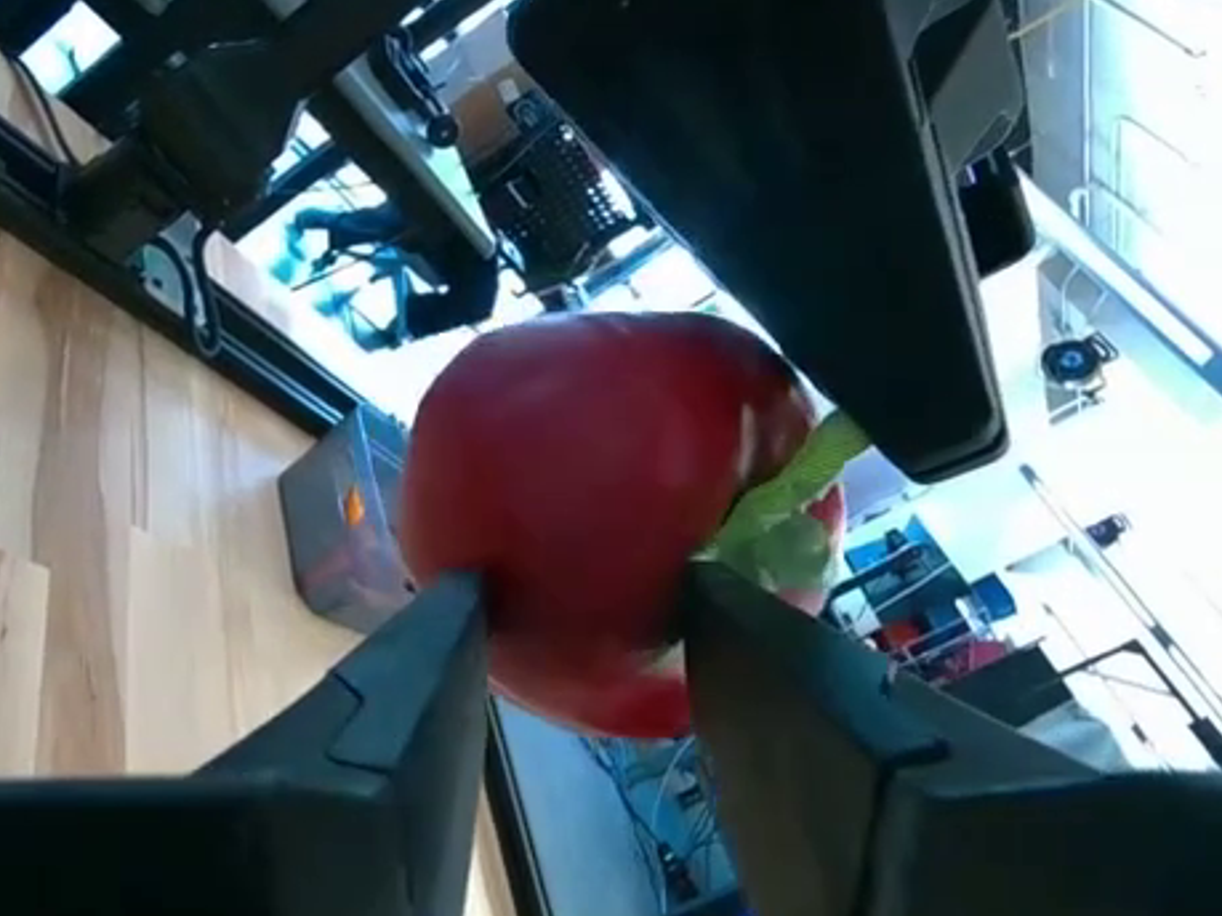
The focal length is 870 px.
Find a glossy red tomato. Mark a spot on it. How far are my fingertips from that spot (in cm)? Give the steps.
Where the fingertips would meet: pixel (602, 602), depth ≈ 10.9 cm
Glossy red tomato: pixel (605, 422), depth ≈ 10.2 cm
Ahead = object depth - fingertip depth = 10.2 - 10.9 = -0.7 cm
Right of the fingertips ≈ 0.0 cm
Down from the fingertips ≈ -2.2 cm
Straight-line distance = √(ahead² + right² + down²) = √((-0.7)² + 0.0² + (-2.2)²) = 2.3 cm
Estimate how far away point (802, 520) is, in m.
0.10
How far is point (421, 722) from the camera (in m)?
0.07
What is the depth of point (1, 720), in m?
0.34
